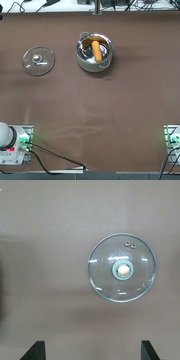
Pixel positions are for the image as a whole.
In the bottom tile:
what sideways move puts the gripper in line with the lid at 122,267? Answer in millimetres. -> right: 69 mm
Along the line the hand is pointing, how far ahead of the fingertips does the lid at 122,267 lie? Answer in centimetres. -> around 37.9 cm
